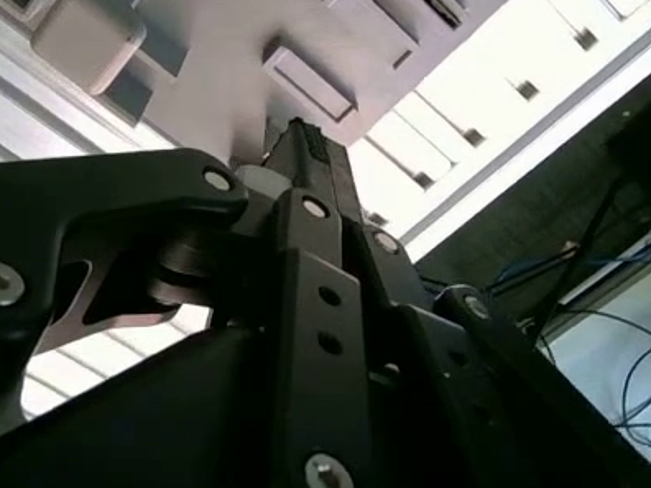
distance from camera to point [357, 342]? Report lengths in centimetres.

I'd estimate 9.2 centimetres.

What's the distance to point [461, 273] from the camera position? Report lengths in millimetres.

Around 1509 millimetres.

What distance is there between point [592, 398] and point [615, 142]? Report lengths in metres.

Around 0.591 metres.

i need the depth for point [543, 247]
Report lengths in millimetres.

Its depth is about 1481 millimetres.

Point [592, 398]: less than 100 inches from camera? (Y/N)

Y

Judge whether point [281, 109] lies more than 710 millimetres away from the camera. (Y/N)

N

